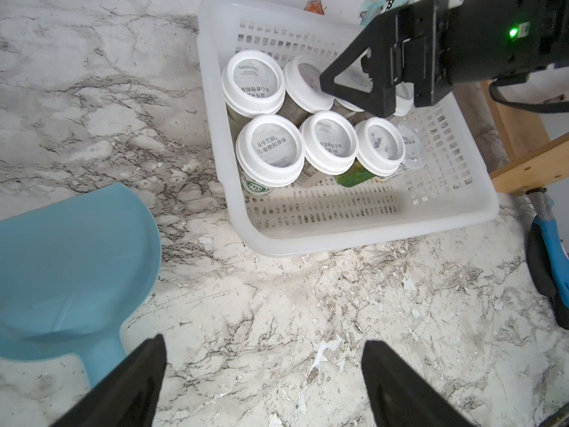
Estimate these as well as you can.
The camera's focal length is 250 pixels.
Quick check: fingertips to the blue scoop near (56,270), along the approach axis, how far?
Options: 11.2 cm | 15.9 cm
11.2 cm
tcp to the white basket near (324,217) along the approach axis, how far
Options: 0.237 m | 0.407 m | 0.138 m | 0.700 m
0.237 m
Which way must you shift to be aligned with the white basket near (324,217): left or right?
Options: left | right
right
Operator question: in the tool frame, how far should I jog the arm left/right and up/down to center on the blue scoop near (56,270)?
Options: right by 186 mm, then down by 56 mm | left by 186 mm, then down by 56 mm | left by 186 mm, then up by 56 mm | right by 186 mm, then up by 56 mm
left by 186 mm, then down by 56 mm
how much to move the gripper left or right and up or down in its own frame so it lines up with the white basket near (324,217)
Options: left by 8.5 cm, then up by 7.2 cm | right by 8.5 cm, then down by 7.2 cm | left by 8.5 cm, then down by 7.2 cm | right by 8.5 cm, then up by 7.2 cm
right by 8.5 cm, then down by 7.2 cm
